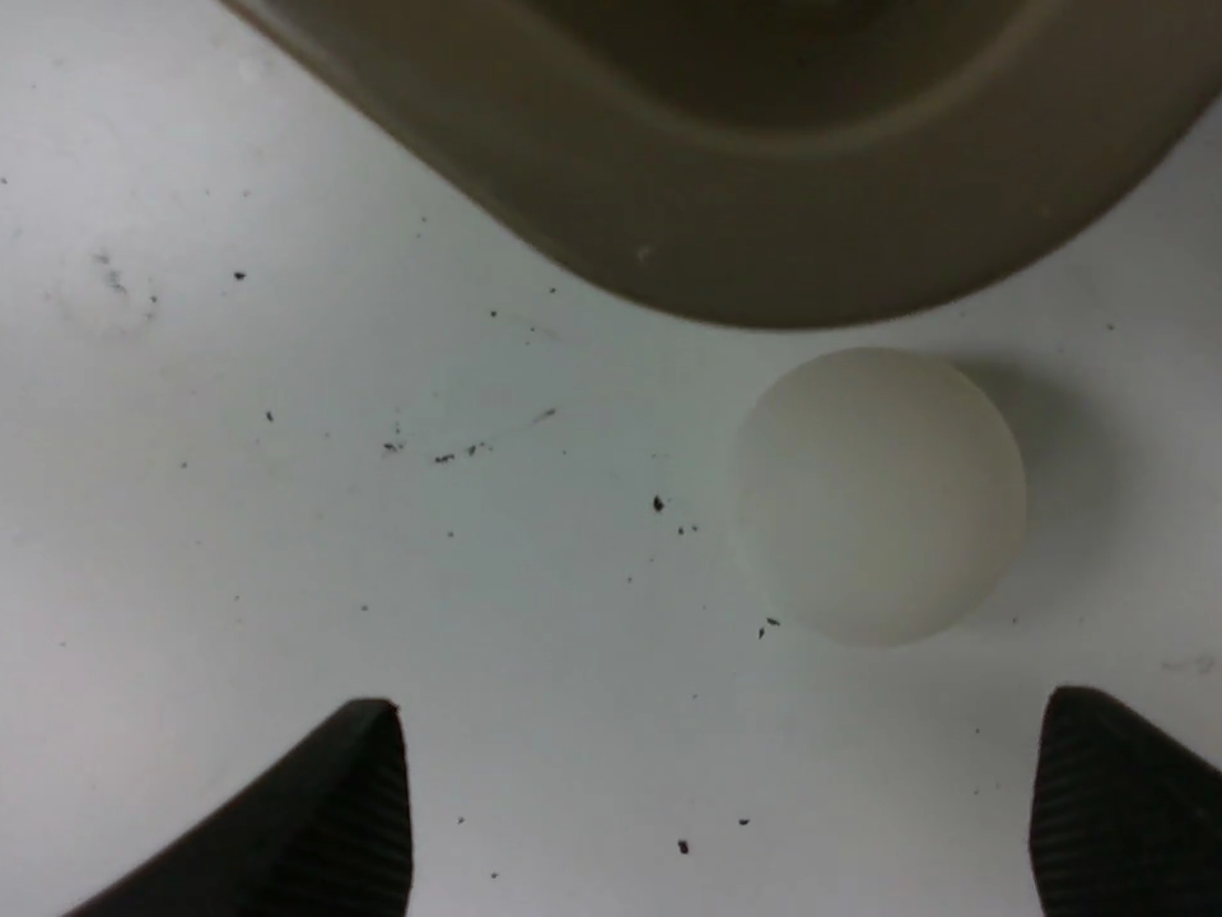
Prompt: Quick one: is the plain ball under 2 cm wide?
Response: No.

